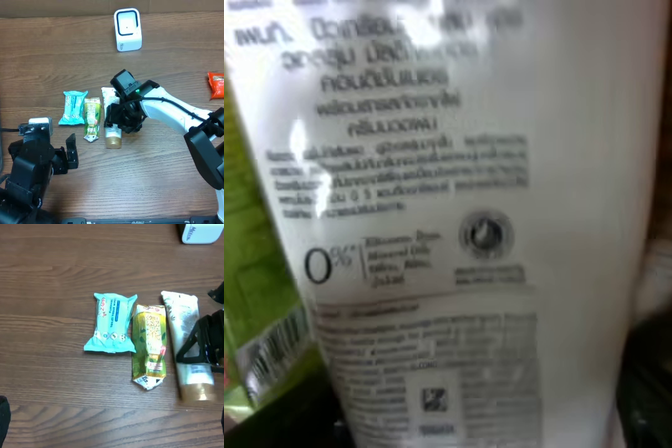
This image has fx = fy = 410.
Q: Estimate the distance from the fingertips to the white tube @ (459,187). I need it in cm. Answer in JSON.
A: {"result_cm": 5.5}
